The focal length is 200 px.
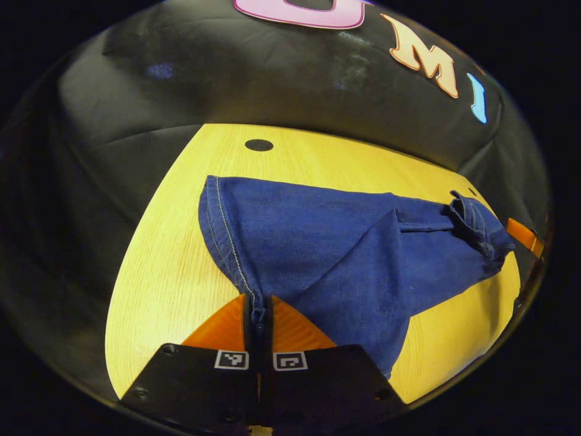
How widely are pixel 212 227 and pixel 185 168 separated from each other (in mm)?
160

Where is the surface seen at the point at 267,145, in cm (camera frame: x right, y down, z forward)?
(-4.3, -16.9, 36.7)

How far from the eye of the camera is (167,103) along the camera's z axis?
0.309 m

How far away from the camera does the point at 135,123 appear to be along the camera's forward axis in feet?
1.017

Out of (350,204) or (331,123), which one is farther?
(331,123)

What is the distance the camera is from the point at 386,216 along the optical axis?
0.234m

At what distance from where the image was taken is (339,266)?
0.569 feet

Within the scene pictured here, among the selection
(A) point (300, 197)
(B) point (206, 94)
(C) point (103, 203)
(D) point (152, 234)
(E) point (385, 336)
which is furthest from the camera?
(C) point (103, 203)

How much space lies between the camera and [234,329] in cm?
8.5

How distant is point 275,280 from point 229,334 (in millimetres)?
77

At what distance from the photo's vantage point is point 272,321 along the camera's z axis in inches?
3.92

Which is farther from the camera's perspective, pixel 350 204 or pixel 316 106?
pixel 316 106

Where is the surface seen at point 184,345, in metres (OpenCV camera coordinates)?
(-0.044, 0.065, 0.058)

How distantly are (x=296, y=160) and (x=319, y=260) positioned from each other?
0.747 ft

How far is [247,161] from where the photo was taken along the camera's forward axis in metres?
0.308

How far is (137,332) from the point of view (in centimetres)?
9.2

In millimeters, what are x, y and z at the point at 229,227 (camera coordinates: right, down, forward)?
(-59, 11, 180)

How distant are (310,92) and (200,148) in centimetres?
28.6

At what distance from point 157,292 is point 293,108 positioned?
1.560ft

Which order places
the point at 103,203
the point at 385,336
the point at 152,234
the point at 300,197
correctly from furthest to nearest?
the point at 103,203 → the point at 300,197 → the point at 152,234 → the point at 385,336

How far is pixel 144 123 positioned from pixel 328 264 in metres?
0.526

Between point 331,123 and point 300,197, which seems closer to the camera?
point 300,197

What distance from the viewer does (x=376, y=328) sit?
0.128 metres
